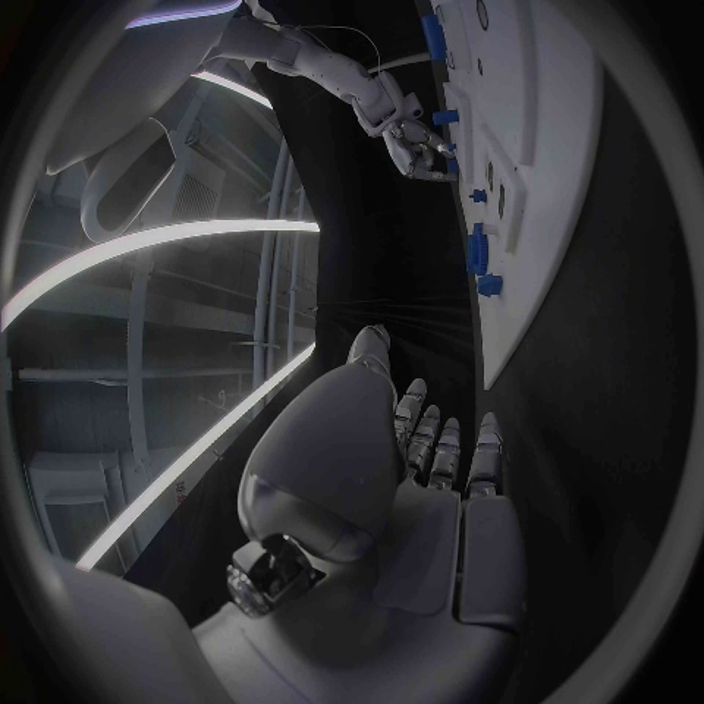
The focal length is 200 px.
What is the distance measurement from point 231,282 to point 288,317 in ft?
2.689

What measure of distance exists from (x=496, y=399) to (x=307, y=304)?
9.318ft

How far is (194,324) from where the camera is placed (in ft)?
5.273

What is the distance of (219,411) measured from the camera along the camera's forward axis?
6.417 feet

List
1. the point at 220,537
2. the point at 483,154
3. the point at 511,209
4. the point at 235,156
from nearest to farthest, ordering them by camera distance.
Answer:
the point at 511,209 → the point at 483,154 → the point at 220,537 → the point at 235,156

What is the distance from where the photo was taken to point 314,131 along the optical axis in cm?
84.1

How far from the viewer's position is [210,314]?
1.751 meters

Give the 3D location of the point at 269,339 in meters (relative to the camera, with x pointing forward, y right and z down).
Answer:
(2.194, -0.998, -0.124)

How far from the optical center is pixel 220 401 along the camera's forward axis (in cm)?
198.7

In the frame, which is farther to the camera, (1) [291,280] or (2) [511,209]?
(1) [291,280]

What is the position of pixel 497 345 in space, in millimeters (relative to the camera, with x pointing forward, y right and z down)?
(154, 127, -5)

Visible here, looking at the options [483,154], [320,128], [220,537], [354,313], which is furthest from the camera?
[354,313]

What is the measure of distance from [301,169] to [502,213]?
1.416 m

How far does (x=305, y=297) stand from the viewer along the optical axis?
2784mm

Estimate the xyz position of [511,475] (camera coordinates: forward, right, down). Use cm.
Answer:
(11.3, 11.6, 7.4)

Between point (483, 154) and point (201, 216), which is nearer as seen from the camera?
point (483, 154)

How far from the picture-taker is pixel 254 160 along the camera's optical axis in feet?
7.451

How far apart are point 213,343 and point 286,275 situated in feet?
3.872

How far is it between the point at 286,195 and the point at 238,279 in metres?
1.204

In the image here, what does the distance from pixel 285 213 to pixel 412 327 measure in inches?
93.09

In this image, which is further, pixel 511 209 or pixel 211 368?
pixel 211 368

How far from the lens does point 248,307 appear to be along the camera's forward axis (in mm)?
2272

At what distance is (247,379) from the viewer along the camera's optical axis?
7.435 ft
